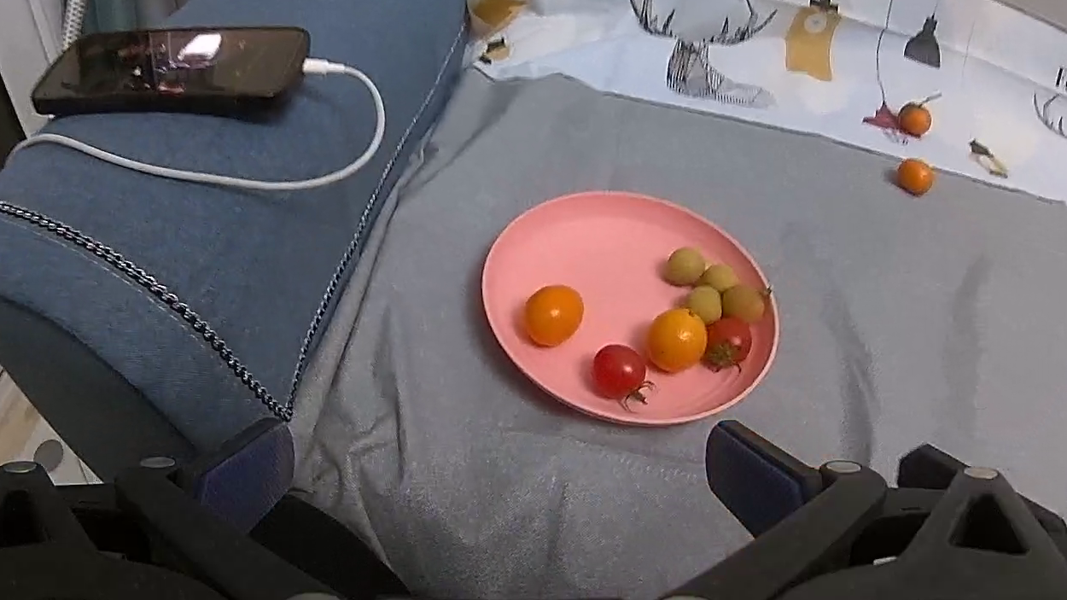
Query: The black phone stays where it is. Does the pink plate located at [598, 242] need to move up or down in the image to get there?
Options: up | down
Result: up
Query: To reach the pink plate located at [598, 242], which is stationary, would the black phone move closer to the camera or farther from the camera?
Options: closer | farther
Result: farther
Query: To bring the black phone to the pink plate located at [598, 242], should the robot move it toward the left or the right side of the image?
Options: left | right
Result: right
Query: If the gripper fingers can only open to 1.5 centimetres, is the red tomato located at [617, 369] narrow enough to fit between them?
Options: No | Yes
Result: No
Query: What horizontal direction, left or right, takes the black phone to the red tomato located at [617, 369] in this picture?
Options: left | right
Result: right
